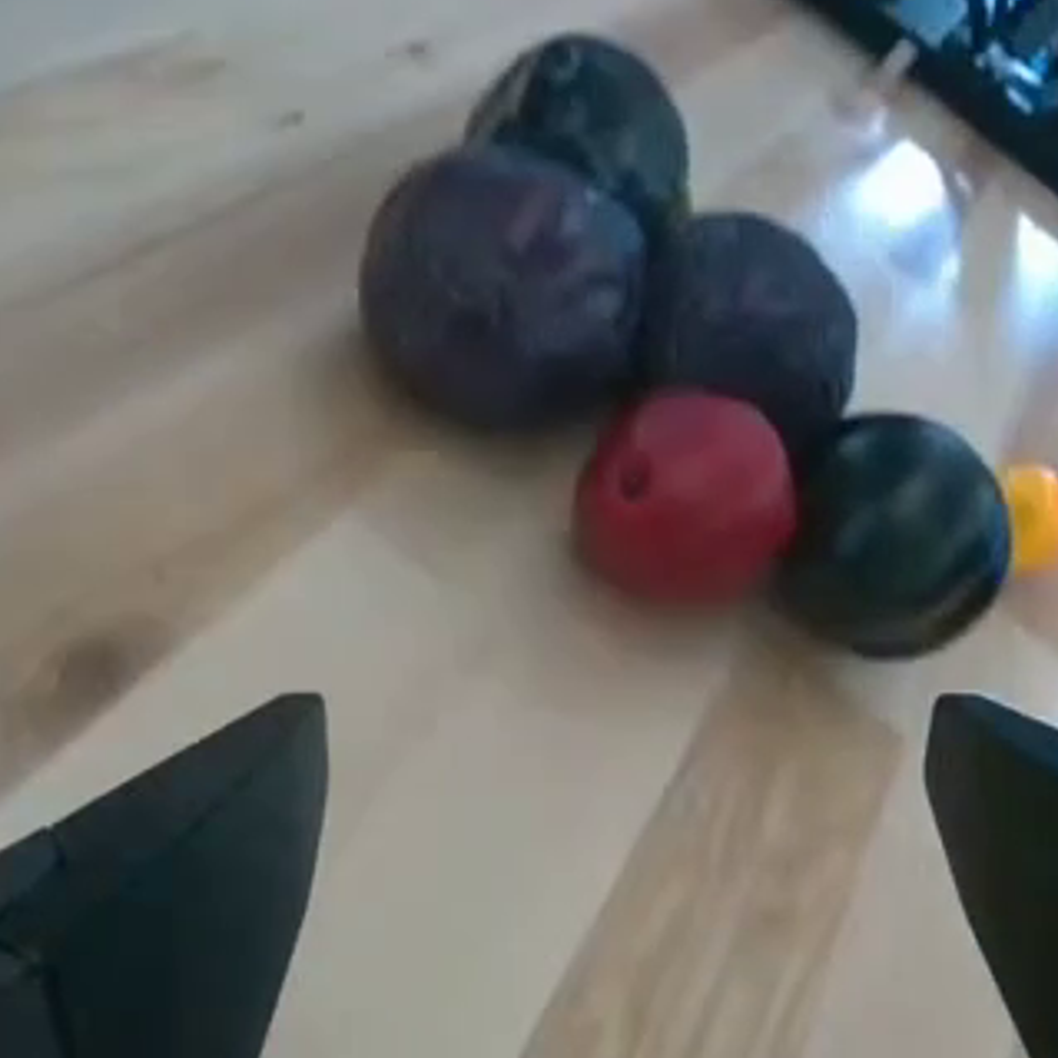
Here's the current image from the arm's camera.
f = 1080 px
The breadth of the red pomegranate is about 4.6 centimeters.
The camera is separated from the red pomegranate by 21.9 centimeters.
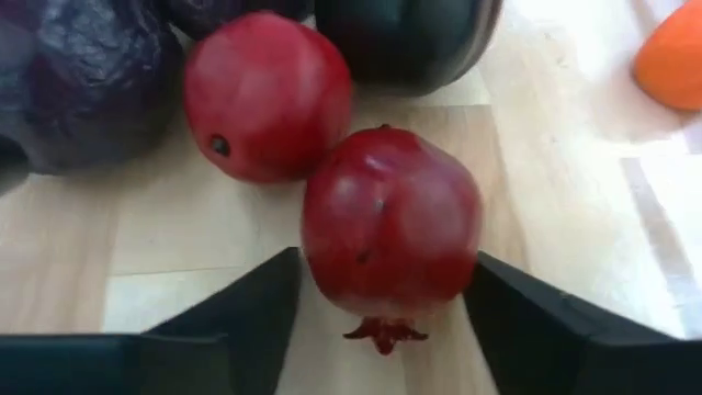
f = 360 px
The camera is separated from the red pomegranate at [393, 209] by 7.6 centimeters.
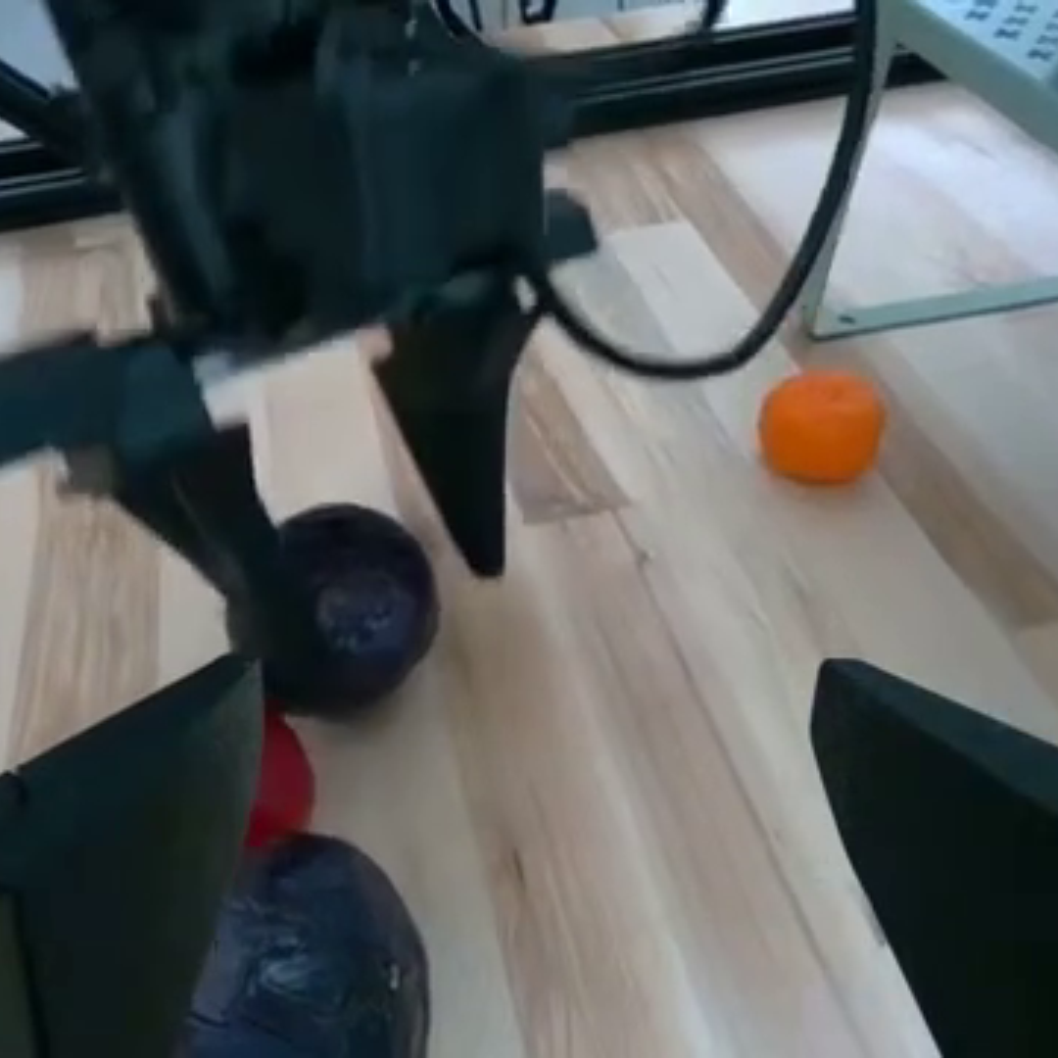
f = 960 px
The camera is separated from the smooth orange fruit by 33.3 centimeters.
